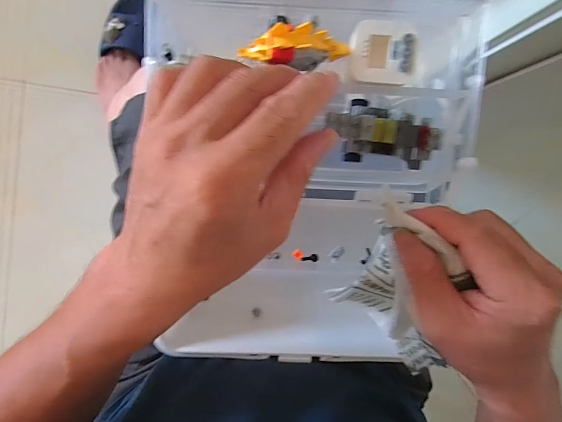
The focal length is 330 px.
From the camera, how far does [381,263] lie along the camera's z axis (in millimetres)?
283

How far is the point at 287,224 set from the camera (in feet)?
0.640

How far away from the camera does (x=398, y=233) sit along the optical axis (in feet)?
0.796

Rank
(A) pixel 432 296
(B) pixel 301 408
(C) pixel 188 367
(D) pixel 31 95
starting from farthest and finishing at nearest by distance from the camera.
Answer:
(D) pixel 31 95 > (C) pixel 188 367 > (B) pixel 301 408 > (A) pixel 432 296

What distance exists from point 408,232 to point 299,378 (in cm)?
16.4

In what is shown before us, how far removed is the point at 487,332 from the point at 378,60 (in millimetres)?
190

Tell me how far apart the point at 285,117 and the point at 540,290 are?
17.4 centimetres

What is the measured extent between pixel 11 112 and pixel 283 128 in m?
0.896

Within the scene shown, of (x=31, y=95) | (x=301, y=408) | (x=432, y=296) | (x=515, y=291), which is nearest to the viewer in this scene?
(x=515, y=291)

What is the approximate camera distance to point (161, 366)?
310mm

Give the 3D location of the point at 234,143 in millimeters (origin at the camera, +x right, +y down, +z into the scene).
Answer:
(-21, -30, 147)

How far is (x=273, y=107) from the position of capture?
0.156 m

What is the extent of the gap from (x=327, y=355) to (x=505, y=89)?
65.8 centimetres

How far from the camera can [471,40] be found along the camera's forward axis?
0.352 meters

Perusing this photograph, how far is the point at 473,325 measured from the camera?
20.8 cm

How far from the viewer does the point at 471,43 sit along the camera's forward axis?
35.2 centimetres

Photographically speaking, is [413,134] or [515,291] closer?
[515,291]

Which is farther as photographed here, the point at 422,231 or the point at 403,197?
the point at 403,197

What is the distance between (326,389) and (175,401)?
0.127 metres

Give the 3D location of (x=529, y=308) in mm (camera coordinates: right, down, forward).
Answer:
(141, 55, 187)

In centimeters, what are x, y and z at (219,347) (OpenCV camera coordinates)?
(-6.0, 13.3, 32.2)

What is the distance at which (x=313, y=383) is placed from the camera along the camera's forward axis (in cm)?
29.4
